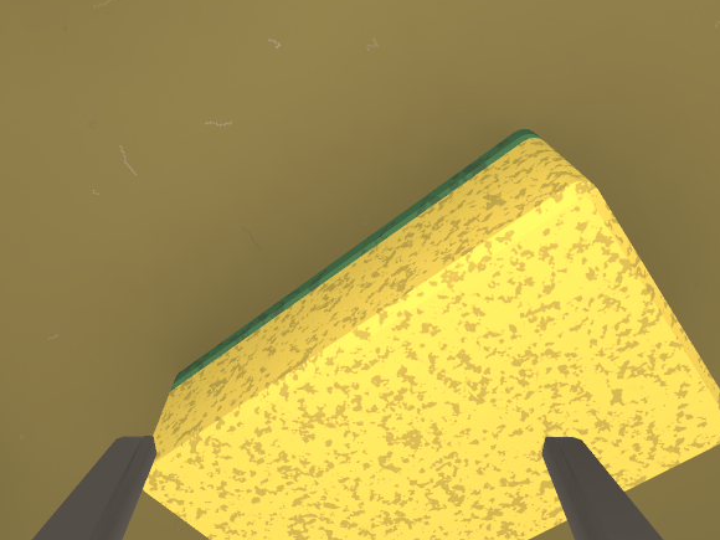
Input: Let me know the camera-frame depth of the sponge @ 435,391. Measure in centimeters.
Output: Roughly 11.1 cm.
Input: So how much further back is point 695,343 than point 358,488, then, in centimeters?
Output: Roughly 3.0 cm.
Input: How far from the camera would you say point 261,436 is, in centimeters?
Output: Roughly 11.4 cm.
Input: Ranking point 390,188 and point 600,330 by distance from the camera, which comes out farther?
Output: Point 390,188.
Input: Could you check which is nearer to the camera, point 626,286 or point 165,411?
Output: Point 626,286.
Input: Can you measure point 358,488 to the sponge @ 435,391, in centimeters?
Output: Roughly 2.9 cm.
